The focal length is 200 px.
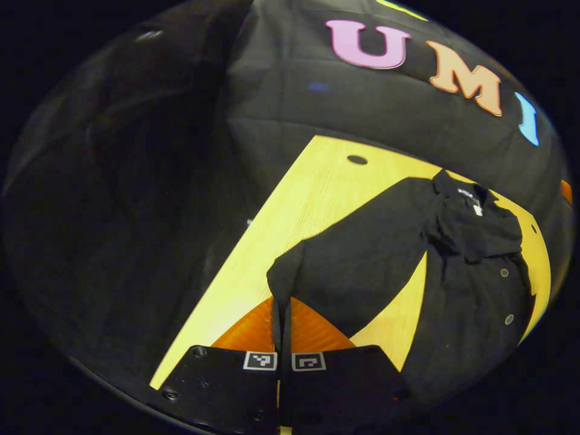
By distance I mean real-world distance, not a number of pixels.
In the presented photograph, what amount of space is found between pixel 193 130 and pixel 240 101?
0.304 meters

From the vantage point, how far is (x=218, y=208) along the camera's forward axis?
73.2 centimetres

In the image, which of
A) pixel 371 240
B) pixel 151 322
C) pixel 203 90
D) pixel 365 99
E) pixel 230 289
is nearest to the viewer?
pixel 230 289

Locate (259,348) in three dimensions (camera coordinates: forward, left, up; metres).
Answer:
(0.072, 0.014, -0.072)

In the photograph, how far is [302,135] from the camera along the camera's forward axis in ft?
2.300

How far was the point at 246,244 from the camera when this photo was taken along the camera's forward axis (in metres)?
0.213

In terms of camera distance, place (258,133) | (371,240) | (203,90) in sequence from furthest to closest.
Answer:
1. (258,133)
2. (203,90)
3. (371,240)

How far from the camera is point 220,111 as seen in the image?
2.065ft

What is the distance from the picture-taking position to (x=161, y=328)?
421 millimetres

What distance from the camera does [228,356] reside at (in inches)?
2.25

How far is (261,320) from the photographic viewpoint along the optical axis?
3.98 inches

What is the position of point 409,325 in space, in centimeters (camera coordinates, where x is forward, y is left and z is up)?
(13.8, -12.5, -12.6)

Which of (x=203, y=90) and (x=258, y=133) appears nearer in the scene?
(x=203, y=90)

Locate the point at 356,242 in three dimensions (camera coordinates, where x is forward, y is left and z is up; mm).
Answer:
(219, -81, -34)

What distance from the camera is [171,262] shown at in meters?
0.497

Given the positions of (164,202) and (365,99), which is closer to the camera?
(164,202)

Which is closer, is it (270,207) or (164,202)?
(270,207)

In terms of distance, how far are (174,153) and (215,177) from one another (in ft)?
0.836

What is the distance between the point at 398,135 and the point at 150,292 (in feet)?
3.280

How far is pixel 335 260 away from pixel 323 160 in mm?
284

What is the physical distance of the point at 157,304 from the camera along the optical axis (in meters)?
0.425

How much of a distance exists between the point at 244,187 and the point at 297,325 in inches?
34.84

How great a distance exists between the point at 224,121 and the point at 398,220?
0.764 metres
